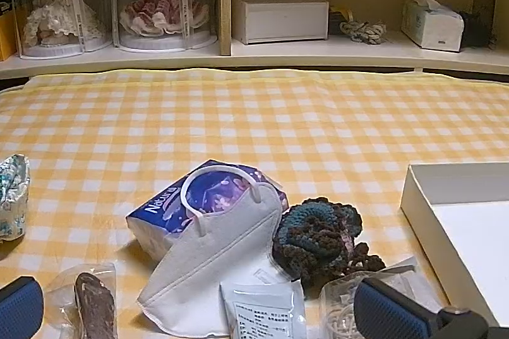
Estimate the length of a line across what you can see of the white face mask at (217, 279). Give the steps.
Physical span ≈ 13.9 cm
Edge pixels: (195, 337), (256, 181)
Span in the image = √((256 - 195)² + (337 - 181)²) = 168 px
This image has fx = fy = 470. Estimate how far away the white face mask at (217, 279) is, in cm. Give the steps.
Depth = focal length × physical span / span in the image = 470 × 13.9 / 168 = 38.9 cm
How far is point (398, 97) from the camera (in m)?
0.698
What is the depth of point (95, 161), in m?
0.549
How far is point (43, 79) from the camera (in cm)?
77.6
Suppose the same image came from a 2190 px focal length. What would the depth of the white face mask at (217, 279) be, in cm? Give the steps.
Depth = focal length × physical span / span in the image = 2190 × 13.9 / 168 = 181.2 cm
